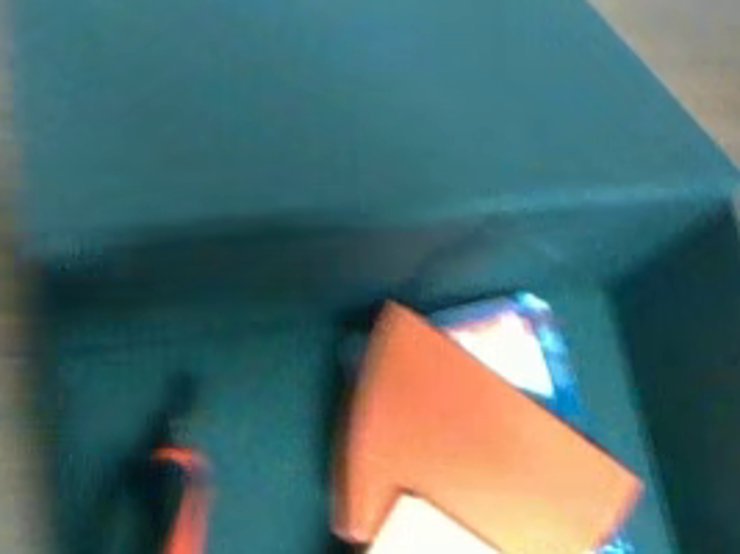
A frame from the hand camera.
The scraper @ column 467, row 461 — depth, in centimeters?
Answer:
about 26.4 centimeters
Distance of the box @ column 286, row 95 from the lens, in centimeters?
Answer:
about 25.4 centimeters
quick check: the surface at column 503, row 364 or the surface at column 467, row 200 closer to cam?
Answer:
the surface at column 467, row 200
